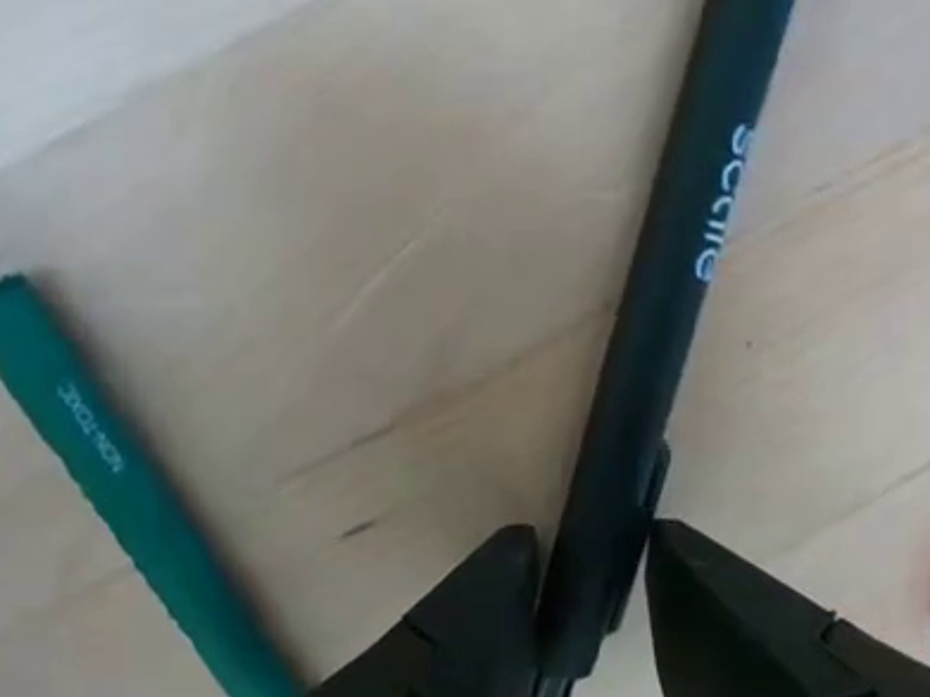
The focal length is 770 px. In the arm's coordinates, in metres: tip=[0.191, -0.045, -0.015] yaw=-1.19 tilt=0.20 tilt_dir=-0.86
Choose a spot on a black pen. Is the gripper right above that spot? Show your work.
Black pen: pixel (624, 453)
Going straight down, the gripper lands at: (582, 564)
Offset right in the picture: about 0.002 m
Offset up in the picture: about 0.019 m
Picture right, in the arm's axes = (cos(yaw), sin(yaw)) = (cos(-1.19), sin(-1.19)) = (0.372, -0.928)
Picture up, in the arm's axes = (-sin(yaw), cos(yaw)) = (0.928, 0.372)
Move = offset right * picture right + offset up * picture up = 0.002 * (0.372, -0.928) + 0.019 * (0.928, 0.372) = (0.018, 0.005) m
New position = tip + move = (0.191, -0.045) + (0.018, 0.005) = (0.209, -0.040) m
Distance to move = sqrt(0.018^2 + 0.005^2) = 0.019 m
Lined up (within 0.02 m)? 0.019 < 0.02, so yes
